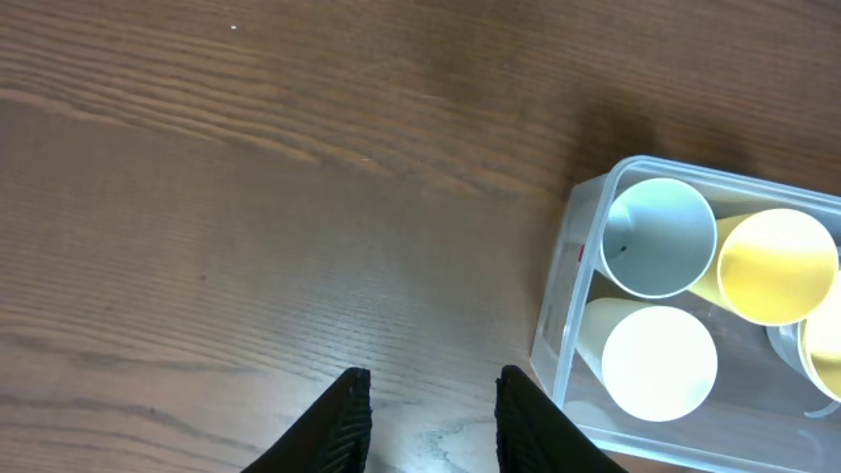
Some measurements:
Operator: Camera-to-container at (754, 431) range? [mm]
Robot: 376 mm
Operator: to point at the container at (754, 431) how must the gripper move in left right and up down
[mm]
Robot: 295 mm right, 249 mm down
